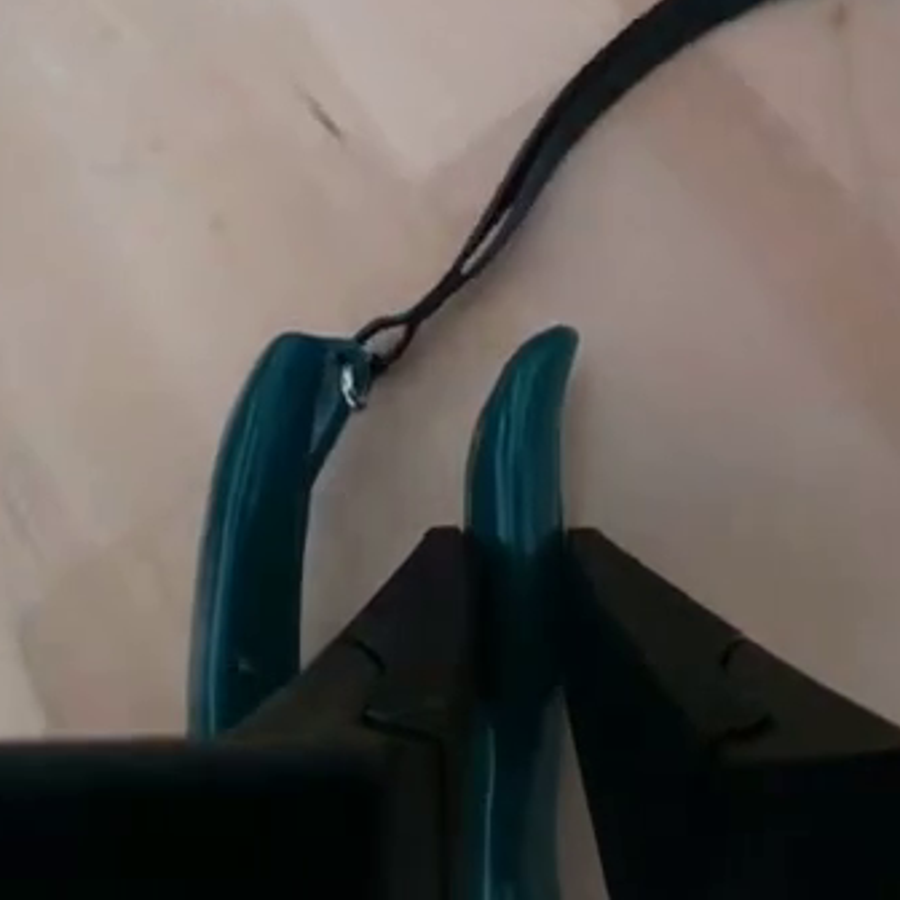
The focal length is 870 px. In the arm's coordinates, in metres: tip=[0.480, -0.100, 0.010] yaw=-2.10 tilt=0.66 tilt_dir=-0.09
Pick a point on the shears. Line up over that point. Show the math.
Shears: at (512, 512)
Where the gripper would land: (518, 576)
Offset right in the picture ~ 0.000 m
Offset up in the picture ~ 0.007 m
Picture right, in the arm's axes = (cos(yaw), sin(yaw)) = (cos(-2.10), sin(-2.10)) = (-0.505, -0.863)
Picture up, in the arm's axes = (-sin(yaw), cos(yaw)) = (0.863, -0.505)
Move = offset right * picture right + offset up * picture up = 0.000 * (-0.505, -0.863) + 0.007 * (0.863, -0.505) = (0.006, -0.004) m
New position = tip + move = (0.480, -0.100) + (0.006, -0.004) = (0.486, -0.104) m
Length of the move = sqrt(0.006**2 + (-0.004)**2) = 0.007 m
Already lined up (within 0.02 m)? 0.007 < 0.02, so yes
